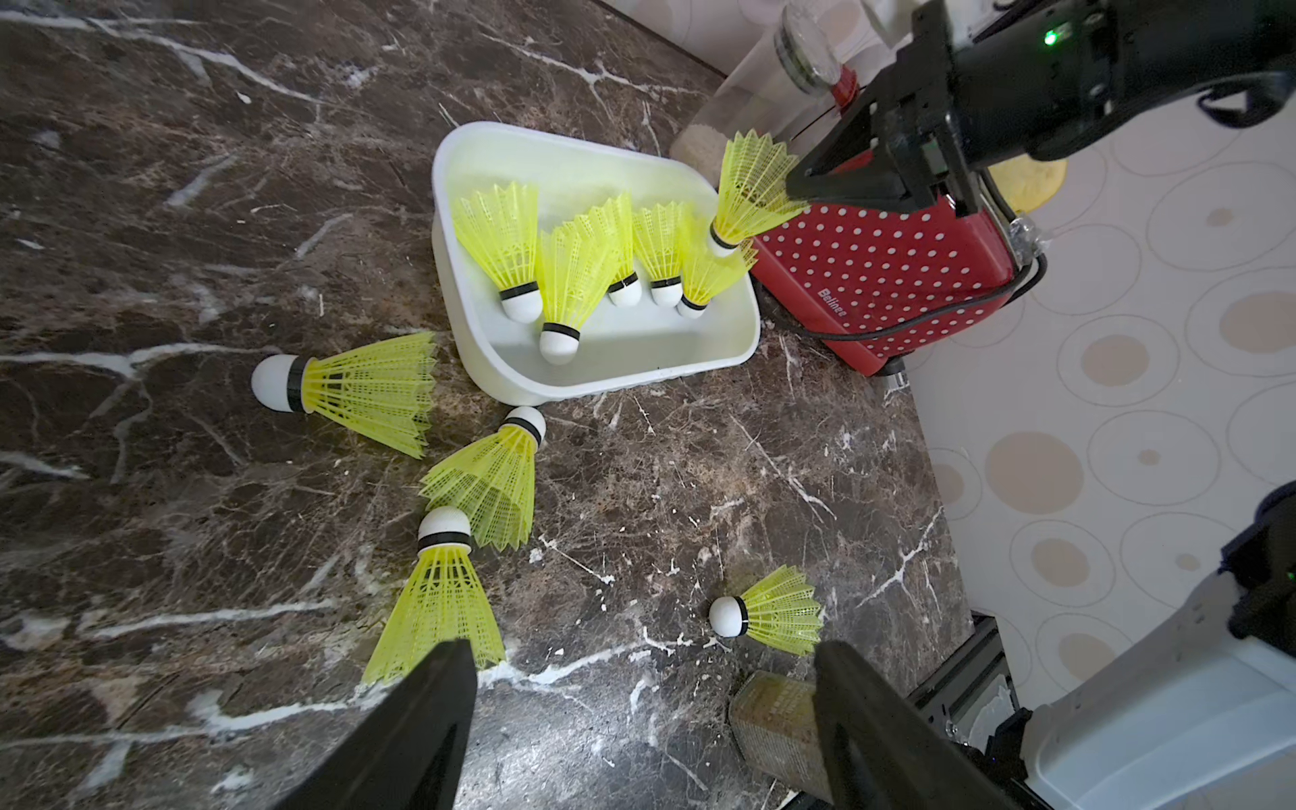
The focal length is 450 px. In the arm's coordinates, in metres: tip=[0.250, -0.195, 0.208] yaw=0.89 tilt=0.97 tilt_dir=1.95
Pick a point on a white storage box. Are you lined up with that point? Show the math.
White storage box: at (641, 344)
Spot straight below the gripper: (454, 615)
Error right in the image ≈ 0.138 m
Error up in the image ≈ 0.187 m
Image right, in the arm's axes = (cos(yaw), sin(yaw)) = (cos(0.89), sin(0.89)) = (0.629, 0.777)
Image up, in the arm's axes = (-sin(yaw), cos(yaw)) = (-0.777, 0.629)
Move = error right × image right + error up × image up = 0.138 × (0.629, 0.777) + 0.187 × (-0.777, 0.629) = (-0.058, 0.225) m
New position = tip + move = (0.250, -0.195) + (-0.058, 0.225) = (0.192, 0.030) m
Length of the move = √((-0.058)² + 0.225²) = 0.232 m
Lined up (within 0.02 m)? 0.232 ≥ 0.02, so no
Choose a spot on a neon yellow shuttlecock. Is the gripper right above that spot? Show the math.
Neon yellow shuttlecock: at (483, 482)
Spot straight below the gripper: (454, 615)
Error right in the image ≈ 0.009 m
Error up in the image ≈ 0.060 m
Image right, in the arm's axes = (cos(yaw), sin(yaw)) = (cos(0.89), sin(0.89)) = (0.629, 0.777)
Image up, in the arm's axes = (-sin(yaw), cos(yaw)) = (-0.777, 0.629)
Move = error right × image right + error up × image up = 0.009 × (0.629, 0.777) + 0.060 × (-0.777, 0.629) = (-0.041, 0.045) m
New position = tip + move = (0.250, -0.195) + (-0.041, 0.045) = (0.209, -0.150) m
Length of the move = √((-0.041)² + 0.045²) = 0.061 m
Lined up (within 0.02 m)? 0.061 ≥ 0.02, so no
